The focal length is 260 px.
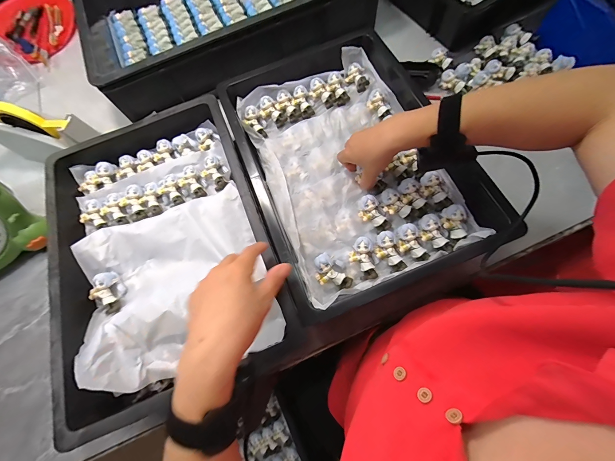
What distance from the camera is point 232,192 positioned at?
0.429 metres

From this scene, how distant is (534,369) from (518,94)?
0.832 feet

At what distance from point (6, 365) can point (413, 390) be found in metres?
0.625

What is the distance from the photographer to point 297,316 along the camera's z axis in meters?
0.327

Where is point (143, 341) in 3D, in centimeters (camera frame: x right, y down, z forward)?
(-23.2, 15.7, 37.1)

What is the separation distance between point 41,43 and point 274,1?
22.91 inches

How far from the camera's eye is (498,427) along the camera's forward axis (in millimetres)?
182

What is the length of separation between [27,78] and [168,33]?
34.0 centimetres

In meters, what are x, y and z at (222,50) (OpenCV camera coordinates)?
(-0.167, -0.354, 0.515)

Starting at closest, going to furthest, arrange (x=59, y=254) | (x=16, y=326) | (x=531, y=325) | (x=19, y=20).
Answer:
(x=531, y=325) → (x=59, y=254) → (x=16, y=326) → (x=19, y=20)

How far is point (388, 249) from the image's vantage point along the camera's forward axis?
0.388 meters

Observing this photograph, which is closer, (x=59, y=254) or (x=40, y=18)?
(x=59, y=254)

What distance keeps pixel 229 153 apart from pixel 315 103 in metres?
0.213

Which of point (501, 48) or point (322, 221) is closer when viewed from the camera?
point (322, 221)

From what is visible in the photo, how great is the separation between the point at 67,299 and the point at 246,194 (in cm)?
28.8

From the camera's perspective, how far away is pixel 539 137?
27.2cm

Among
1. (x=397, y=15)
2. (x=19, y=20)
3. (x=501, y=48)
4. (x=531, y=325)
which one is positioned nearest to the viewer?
(x=531, y=325)

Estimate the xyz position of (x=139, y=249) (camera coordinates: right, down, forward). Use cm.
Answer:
(-26.5, 3.0, 41.3)

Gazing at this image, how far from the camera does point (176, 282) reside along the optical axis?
15.01 inches

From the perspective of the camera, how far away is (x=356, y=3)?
512mm

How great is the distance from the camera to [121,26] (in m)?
0.622

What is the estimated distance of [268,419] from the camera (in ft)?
2.373

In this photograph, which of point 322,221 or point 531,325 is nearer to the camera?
point 531,325
